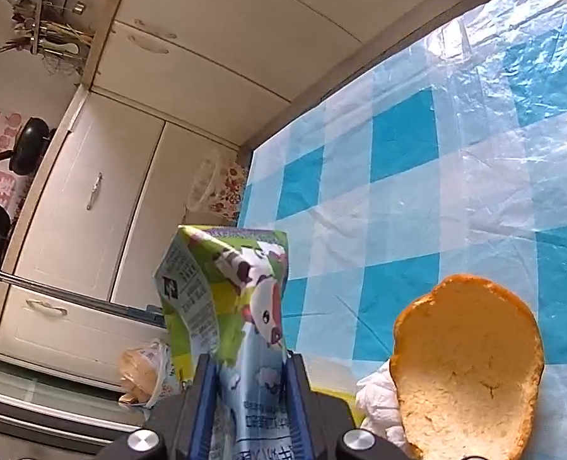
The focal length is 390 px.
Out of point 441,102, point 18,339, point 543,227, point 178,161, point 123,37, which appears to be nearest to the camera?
point 543,227

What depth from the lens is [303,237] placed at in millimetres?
294

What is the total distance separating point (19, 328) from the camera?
95.5 cm

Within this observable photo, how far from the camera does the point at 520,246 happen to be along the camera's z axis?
14.8 centimetres

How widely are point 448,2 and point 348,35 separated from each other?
306mm

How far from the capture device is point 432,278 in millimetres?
184

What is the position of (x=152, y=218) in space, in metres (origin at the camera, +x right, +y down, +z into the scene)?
(-0.453, -0.044, 1.302)

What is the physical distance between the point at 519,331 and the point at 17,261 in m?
1.263

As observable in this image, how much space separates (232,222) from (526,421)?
3.986 ft

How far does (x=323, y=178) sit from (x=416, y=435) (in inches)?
8.07

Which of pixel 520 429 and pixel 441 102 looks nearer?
pixel 520 429

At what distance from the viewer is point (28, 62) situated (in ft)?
5.156

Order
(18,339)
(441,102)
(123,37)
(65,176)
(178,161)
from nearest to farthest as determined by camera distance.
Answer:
(441,102)
(18,339)
(123,37)
(65,176)
(178,161)

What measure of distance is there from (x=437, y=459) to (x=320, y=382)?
108 mm

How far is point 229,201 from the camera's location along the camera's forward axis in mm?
1212

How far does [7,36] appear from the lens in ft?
4.752

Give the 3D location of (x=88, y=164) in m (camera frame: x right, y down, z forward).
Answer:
(-0.670, -0.242, 1.219)

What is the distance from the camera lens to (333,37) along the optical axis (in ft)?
3.329

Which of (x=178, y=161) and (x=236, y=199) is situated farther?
(x=178, y=161)

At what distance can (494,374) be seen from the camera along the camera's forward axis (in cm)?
12.2

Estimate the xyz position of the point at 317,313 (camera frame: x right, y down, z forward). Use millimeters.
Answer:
(23, 54, 249)

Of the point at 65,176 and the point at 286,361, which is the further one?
the point at 65,176

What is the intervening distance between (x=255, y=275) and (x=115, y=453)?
65mm
